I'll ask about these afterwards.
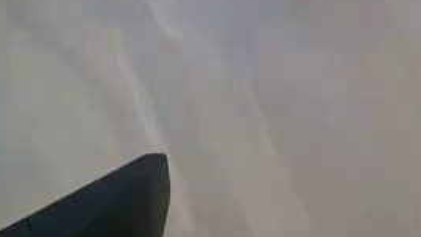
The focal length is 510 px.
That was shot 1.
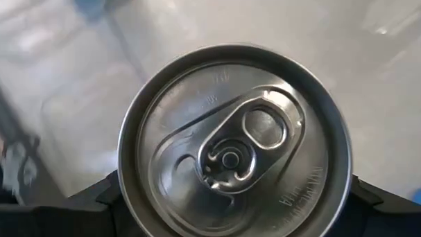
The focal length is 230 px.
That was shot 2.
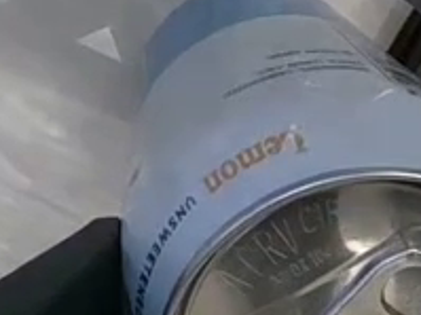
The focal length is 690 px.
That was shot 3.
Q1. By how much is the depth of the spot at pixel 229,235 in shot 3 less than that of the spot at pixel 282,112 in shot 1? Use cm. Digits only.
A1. 25.4

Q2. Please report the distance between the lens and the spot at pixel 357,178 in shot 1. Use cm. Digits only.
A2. 31.8

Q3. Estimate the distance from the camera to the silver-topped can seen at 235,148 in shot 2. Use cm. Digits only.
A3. 6.9

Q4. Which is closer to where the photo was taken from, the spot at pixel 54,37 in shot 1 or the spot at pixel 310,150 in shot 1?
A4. spot at pixel 310,150 in shot 1

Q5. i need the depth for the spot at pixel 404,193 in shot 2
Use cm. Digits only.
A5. 32.1

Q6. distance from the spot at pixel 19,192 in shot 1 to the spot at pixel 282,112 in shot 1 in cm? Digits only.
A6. 17.6

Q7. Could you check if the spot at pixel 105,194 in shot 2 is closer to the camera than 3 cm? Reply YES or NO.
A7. NO

